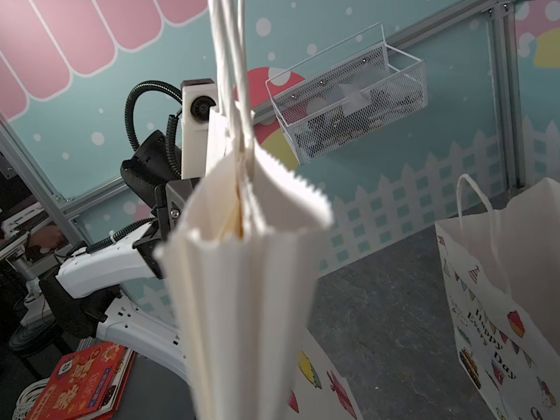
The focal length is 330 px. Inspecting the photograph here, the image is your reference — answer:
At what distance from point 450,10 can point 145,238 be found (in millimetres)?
721

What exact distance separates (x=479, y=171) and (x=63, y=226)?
101.9cm

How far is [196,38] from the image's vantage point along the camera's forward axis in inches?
25.35

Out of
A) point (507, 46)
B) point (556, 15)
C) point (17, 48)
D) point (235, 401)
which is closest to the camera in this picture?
point (235, 401)

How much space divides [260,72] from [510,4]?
50.8 cm

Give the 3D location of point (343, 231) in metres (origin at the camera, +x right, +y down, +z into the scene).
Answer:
(0.161, 0.052, 0.896)

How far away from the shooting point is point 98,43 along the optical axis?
2.001 ft

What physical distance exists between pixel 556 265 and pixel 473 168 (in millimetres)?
474

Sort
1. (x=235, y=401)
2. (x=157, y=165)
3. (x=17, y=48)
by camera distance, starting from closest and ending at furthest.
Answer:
1. (x=235, y=401)
2. (x=157, y=165)
3. (x=17, y=48)

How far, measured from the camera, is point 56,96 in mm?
629

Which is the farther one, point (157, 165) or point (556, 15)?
point (556, 15)

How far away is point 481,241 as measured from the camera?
1.424ft

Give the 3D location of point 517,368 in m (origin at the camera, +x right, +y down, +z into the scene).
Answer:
(0.240, 0.151, 0.368)

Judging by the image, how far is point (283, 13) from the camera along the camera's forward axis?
25.98 inches

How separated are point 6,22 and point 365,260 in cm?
89.7

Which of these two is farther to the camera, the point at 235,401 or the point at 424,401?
the point at 424,401

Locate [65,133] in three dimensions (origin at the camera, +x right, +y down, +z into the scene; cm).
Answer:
(-46.1, -15.4, 65.8)

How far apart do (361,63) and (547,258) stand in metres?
0.443

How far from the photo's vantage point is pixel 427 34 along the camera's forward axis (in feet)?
2.354

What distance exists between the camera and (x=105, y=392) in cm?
74.3

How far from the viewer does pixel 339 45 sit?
700 millimetres

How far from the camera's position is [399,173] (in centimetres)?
85.6

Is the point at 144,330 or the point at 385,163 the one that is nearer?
the point at 144,330
